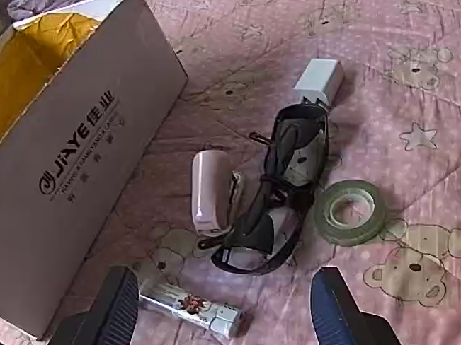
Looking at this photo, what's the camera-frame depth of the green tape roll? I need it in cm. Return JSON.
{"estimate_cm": 28.3}
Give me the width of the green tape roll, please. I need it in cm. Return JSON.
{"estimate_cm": 4.8}
